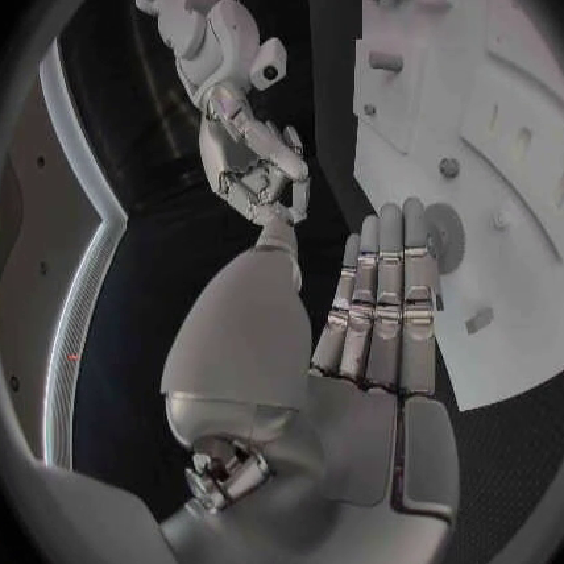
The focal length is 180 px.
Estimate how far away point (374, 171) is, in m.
0.282
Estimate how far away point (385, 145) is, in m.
0.229
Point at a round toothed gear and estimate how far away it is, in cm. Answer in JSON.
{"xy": [444, 224], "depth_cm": 14.1}
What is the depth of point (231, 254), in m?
0.864
